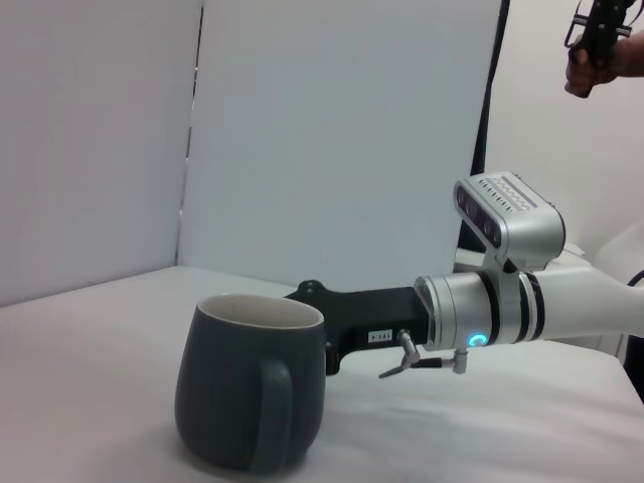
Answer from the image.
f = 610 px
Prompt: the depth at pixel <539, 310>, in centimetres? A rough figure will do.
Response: approximately 48 cm

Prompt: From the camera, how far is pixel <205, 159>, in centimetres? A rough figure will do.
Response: approximately 96 cm

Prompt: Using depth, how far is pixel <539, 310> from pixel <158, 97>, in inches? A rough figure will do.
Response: approximately 24 in

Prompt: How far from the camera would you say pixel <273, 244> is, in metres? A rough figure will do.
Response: approximately 0.95 m

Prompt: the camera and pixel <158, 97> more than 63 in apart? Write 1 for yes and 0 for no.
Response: 0

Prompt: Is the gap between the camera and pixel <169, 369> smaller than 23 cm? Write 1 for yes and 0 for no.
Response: 0

